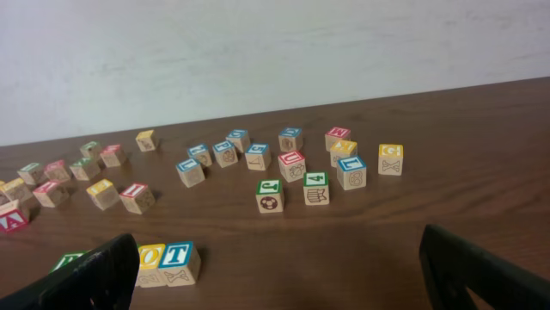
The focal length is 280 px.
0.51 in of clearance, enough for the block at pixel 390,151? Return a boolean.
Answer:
False
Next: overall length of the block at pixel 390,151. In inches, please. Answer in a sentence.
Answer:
I'd guess 1.6 in.
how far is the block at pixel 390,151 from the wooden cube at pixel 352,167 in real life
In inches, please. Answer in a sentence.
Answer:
My estimate is 2.4 in.
